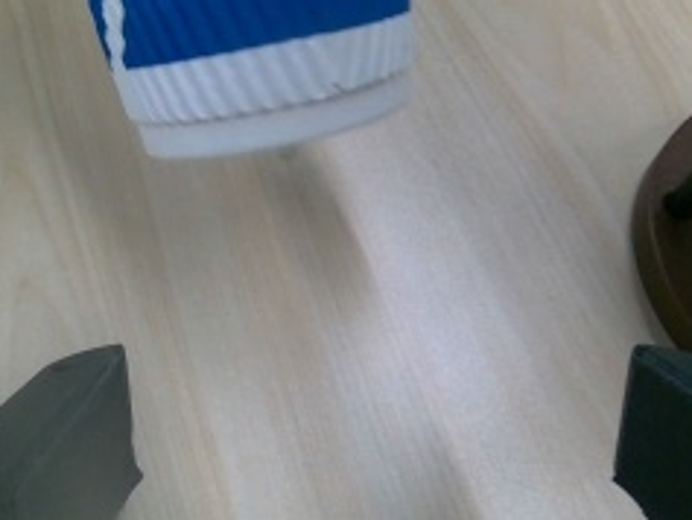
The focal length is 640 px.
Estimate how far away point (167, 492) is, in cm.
15.1
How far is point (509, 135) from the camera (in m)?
0.188
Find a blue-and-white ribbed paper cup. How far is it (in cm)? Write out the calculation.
Pixel: (249, 68)
Edge pixels: (112, 73), (404, 73)
Size in the image = 404 - 112 = 292 px
Real size ~ 4.8 cm
Distance = focal length * real size / size in the image = 640 * 4.8 / 292 = 10.5 cm
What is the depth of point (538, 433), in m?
0.155
